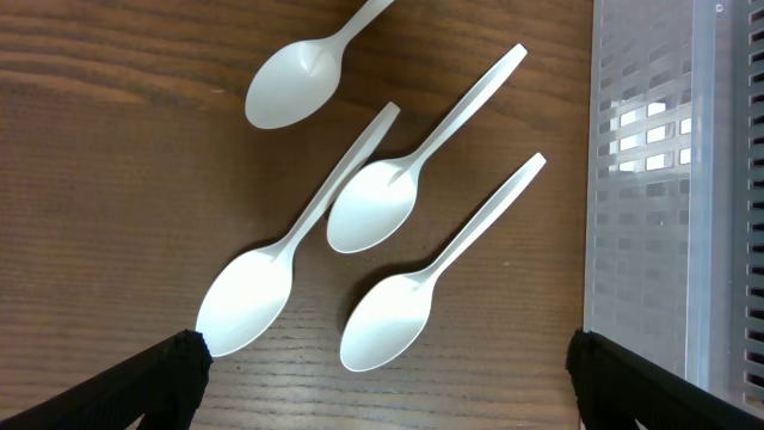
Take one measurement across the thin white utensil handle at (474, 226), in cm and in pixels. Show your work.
Physical size ≈ 10.0 cm
Opposite edges: (429, 272), (543, 158)
Apparent size = √((543 − 429)² + (272 − 158)²) = 161 px
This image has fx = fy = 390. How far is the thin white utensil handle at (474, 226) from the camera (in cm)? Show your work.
Depth = focal length × physical size ÷ apparent size = 390 × 10.0 ÷ 161 = 24.2 cm
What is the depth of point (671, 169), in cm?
17.5
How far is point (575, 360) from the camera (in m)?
0.09
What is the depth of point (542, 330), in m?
0.24
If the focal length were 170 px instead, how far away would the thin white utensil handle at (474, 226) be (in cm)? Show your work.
Depth = focal length × physical size ÷ apparent size = 170 × 10.0 ÷ 161 = 10.6 cm
